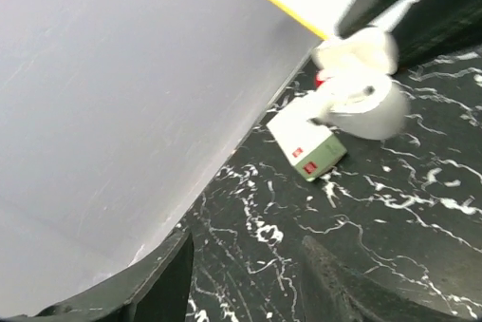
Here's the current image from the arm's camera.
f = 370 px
Q: Left or right: where is the box located at column 310, row 146 relative to the jaws?
A: Right, no doubt.
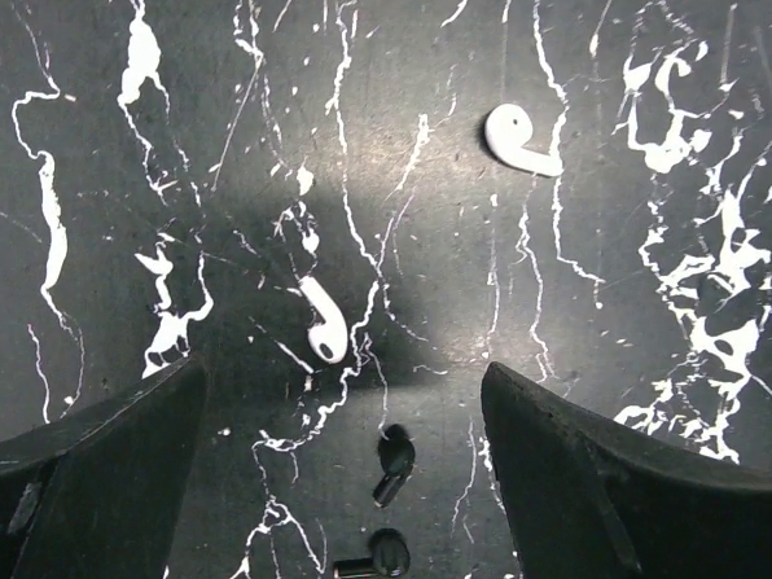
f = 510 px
Q: Left or right: where is the white earbud located at column 508, row 128 relative to the jaws?
A: Right, no doubt.
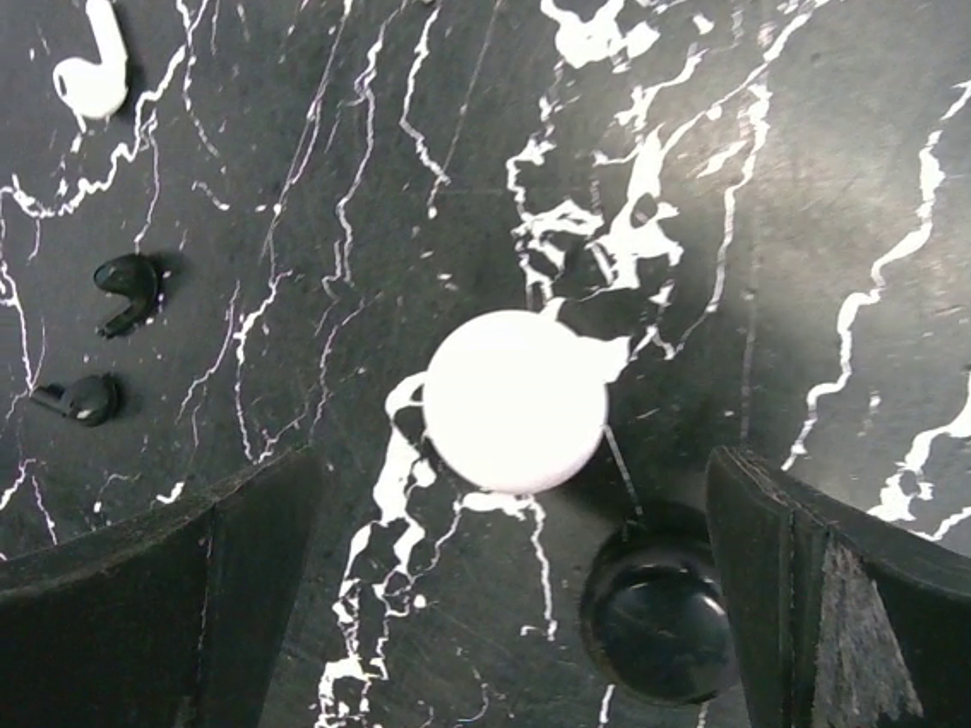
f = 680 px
Q: Left or right: where is the white earbud located at column 89, row 86 relative to the jaws?
A: Left, no doubt.
